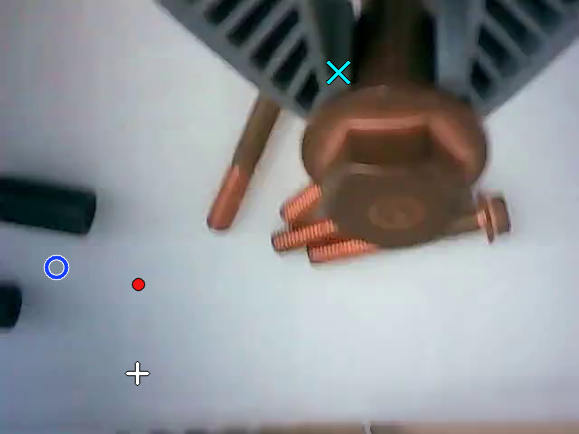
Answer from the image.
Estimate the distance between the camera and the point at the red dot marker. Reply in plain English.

Somewhere near 30.0 centimeters.

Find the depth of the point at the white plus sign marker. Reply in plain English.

I'd say 28.2 centimeters.

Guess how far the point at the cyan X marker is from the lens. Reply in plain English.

About 6.9 centimeters from the camera.

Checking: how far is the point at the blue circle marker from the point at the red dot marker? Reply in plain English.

Roughly 6.2 centimeters.

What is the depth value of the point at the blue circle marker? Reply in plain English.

The camera is 30.2 centimeters from the point at the blue circle marker.

